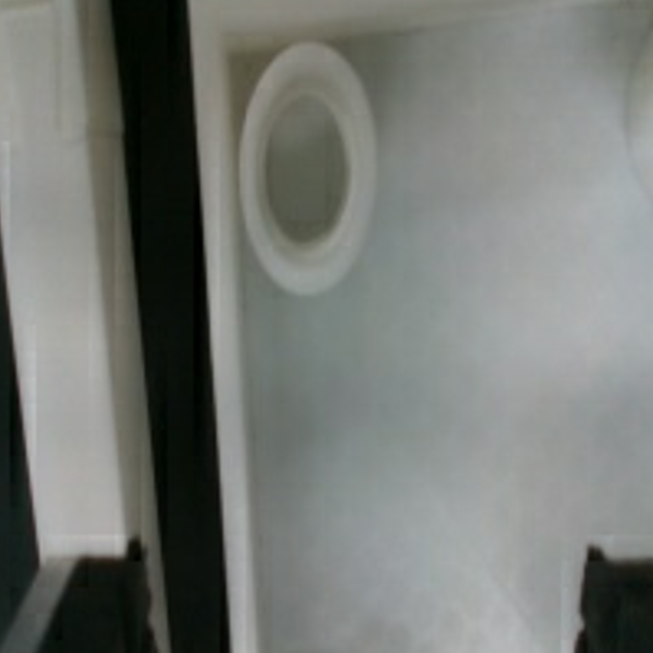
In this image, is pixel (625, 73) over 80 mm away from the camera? Yes.
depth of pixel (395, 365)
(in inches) 6.2 in.
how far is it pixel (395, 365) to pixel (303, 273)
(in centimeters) 3.3 cm.
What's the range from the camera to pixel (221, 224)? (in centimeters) 13.6 cm.
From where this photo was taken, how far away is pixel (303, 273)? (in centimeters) 15.0 cm.
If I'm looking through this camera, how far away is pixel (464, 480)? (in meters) 0.164 m.
